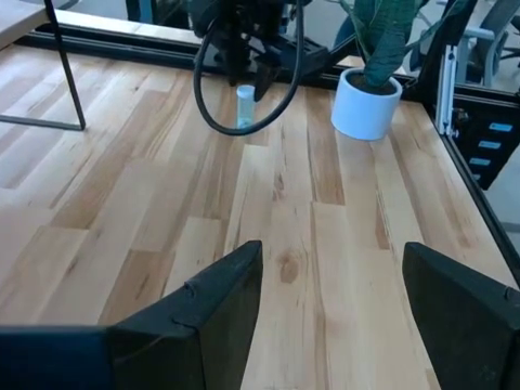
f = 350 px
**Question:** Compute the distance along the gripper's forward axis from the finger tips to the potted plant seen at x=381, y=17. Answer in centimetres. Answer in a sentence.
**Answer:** Counting only the direction the gripper points, the potted plant seen at x=381, y=17 is ahead of the jaw tips by 39.7 cm.

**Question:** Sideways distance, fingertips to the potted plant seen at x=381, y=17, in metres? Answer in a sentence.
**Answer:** The TCP must translate sideways to align with the potted plant seen at x=381, y=17, by 0.082 m to the right.

